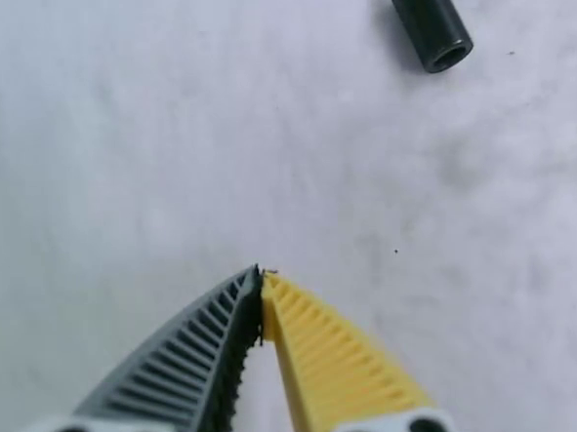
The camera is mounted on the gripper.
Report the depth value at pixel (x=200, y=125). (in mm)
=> 164 millimetres
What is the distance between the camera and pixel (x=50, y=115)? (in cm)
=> 16.6 centimetres
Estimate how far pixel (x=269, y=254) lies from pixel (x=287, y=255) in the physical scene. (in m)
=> 0.006 metres
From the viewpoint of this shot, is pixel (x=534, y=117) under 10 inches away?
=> Yes
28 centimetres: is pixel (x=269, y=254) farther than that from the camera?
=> No
